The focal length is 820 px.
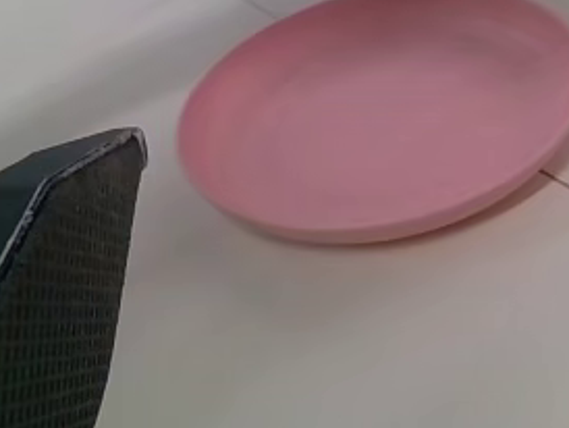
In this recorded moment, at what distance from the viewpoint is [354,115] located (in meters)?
0.41

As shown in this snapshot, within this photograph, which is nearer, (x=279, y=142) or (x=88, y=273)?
(x=88, y=273)

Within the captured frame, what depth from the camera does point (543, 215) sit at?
0.33 metres

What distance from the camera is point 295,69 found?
0.45 meters

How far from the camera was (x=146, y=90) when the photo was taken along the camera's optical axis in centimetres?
50.2

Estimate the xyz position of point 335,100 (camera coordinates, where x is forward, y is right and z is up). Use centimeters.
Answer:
(42.2, 2.6, 5.9)

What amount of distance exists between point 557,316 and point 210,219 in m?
0.17

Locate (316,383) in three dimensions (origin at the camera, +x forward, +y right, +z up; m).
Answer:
(0.305, 0.012, -0.060)

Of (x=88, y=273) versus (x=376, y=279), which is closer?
(x=88, y=273)

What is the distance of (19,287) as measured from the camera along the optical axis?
68mm

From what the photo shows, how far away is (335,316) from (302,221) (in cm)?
4.6

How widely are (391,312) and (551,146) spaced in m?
0.09

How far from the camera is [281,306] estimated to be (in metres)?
0.34

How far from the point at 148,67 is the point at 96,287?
45.3cm

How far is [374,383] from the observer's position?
0.977 ft

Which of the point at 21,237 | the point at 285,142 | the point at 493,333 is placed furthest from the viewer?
the point at 285,142

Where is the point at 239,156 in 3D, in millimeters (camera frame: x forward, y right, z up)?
(405, -22, 29)

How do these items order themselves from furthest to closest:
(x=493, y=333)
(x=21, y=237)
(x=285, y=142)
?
1. (x=285, y=142)
2. (x=493, y=333)
3. (x=21, y=237)

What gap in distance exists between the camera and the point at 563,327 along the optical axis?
0.29 meters

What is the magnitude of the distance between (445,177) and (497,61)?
89 millimetres

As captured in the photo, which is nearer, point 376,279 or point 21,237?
point 21,237

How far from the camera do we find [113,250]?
0.09 metres

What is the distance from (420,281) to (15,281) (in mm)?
268
